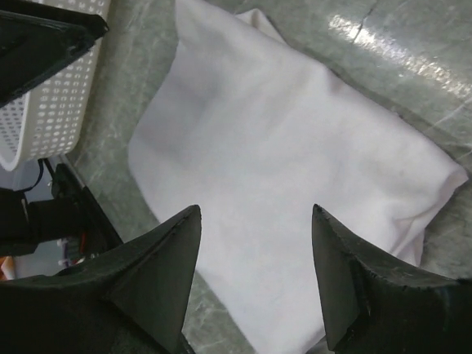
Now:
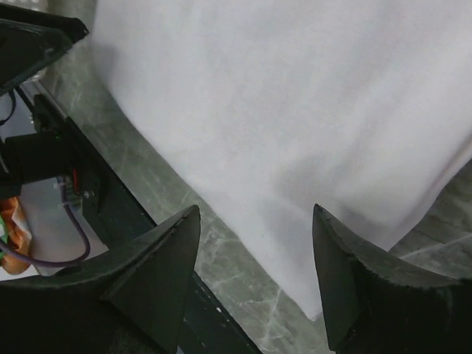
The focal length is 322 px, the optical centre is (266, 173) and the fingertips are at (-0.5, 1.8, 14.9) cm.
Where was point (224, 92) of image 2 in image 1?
[226, 204]
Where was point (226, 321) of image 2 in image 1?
out of view
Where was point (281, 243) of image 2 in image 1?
[260, 317]
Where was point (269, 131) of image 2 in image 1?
[256, 238]
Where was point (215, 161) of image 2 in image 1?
[215, 252]
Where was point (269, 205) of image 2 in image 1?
[252, 289]
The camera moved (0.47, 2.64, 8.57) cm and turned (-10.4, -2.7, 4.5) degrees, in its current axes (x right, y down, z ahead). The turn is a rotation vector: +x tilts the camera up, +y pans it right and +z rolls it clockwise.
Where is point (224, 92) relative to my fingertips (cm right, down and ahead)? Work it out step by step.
Match in image 1: (226, 204)
Lens distortion: small
With the camera's turn undone = (226, 204) rotated by (10.4, 2.7, -4.5) degrees = (242, 148)
Shift in y = 148 - 92 = 56 px
Pixels from centre = 148 - 173 = -25 px
Depth = (focal length * move down - pixels from centre * move ahead) / shift = (322 * 2.64 - (-25) * 8.57) / 56 = (850.08 - (-214.25)) / 56 = 1064.33 / 56 = 19.0 cm
Right of the camera = (x - centre x) * depth / focal length = (224 - 266) * 19.0 / 322 = -2.5 cm
Down from the camera = (y - centre y) * depth / focal length = (92 - 173) * 19.0 / 322 = -4.8 cm
Offset = (right, down, depth) - fingertips = (-2.5, -4.8, 19.0) - (-0.5, 1.8, 14.9) = (-2.0, -6.6, 4.1) cm
Between the fingers? no
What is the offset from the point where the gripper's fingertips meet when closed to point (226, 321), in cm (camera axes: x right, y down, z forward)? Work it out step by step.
Match in image 1: out of view, so can't triangulate
Estimated depth ≈ 31.0 cm
Right of the camera ≈ -3.8 cm
Down from the camera ≈ 14.4 cm
Offset = (right, down, depth) - fingertips = (-3.8, 14.4, 31.0) - (-0.5, 1.8, 14.9) = (-3.3, 12.6, 16.1) cm
Between the fingers? no
